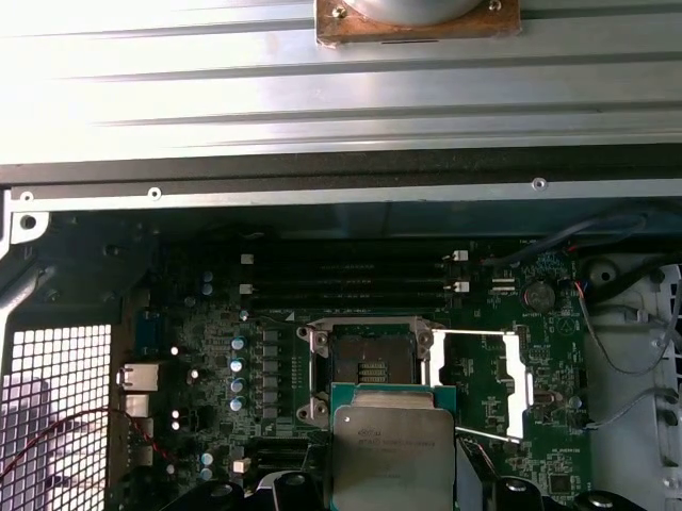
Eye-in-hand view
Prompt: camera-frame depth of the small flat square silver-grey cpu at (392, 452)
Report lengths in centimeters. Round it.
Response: It's about 15 cm away.

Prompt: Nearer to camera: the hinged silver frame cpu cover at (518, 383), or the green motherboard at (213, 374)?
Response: Going with the hinged silver frame cpu cover.

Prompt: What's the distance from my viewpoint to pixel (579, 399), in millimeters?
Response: Looks like 277 mm.

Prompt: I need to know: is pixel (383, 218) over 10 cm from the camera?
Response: yes

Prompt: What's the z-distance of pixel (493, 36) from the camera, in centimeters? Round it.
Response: Somewhere near 33 cm.

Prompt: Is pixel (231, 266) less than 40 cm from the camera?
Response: yes

